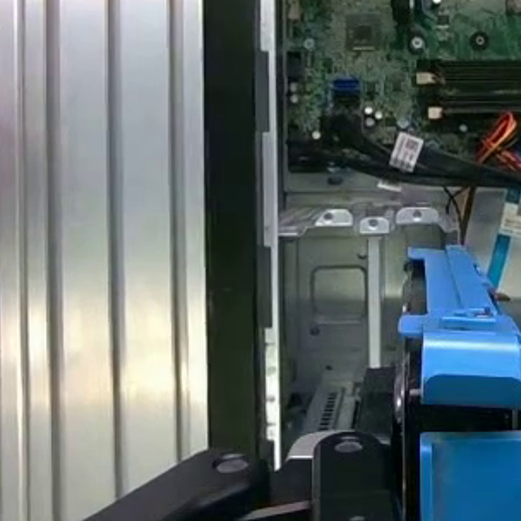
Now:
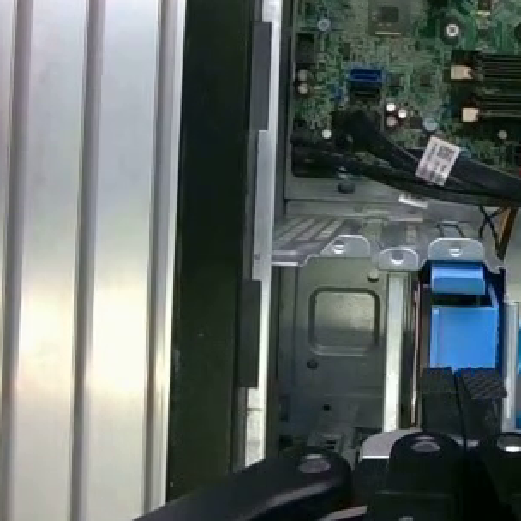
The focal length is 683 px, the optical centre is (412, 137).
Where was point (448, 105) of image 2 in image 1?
[416, 106]
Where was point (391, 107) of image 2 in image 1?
[369, 110]
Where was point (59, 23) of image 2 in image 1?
[82, 52]
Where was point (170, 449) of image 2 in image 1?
[209, 375]
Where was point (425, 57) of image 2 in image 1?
[395, 66]
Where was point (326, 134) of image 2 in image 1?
[315, 135]
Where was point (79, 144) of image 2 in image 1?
[106, 156]
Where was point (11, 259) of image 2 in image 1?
[52, 257]
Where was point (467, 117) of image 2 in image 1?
[432, 115]
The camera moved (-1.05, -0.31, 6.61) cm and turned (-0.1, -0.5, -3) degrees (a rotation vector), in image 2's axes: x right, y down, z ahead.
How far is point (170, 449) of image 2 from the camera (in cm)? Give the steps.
Same point in image 1: (209, 375)
Lens distortion: small
Corrected for the turn = (209, 375) rotated by (0.1, 0.5, 3) degrees = (203, 362)
Shift in y = 362 - 449 = -87 px
Pixels from centre = 362 - 137 = 225 px
Depth = (focal length * move down - pixels from centre * move ahead) / shift = (683 * (-0.31) - 225 * 6.61) / (-87) = (-211.73 - 1487.25) / (-87) = -1698.98 / (-87) = 19.5 cm
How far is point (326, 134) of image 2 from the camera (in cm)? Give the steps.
Same point in image 1: (315, 135)
Lens distortion: small
Corrected for the turn = (315, 135) rotated by (0.1, 0.5, 3) degrees = (321, 129)
Shift in x = 321 - 326 = -5 px, too small to triangulate
Depth by eye ~ 34.0 cm
